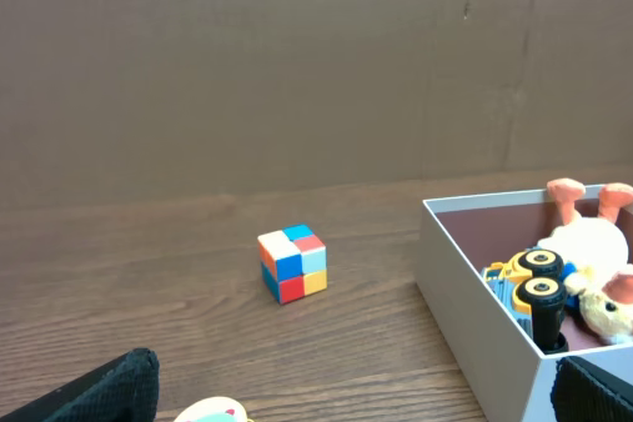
- what's the forward distance to the cube at (x=291, y=247) from the fingertips along the tool axis
Measure in mm. A rough figure will do. Write numbers in words.
- two hundred fifty-five millimetres
- lateral offset of the cube at (x=291, y=247) from the gripper fingers? Measure in mm. A rough figure will do. Write numbers in words.
- sixty-one millimetres left
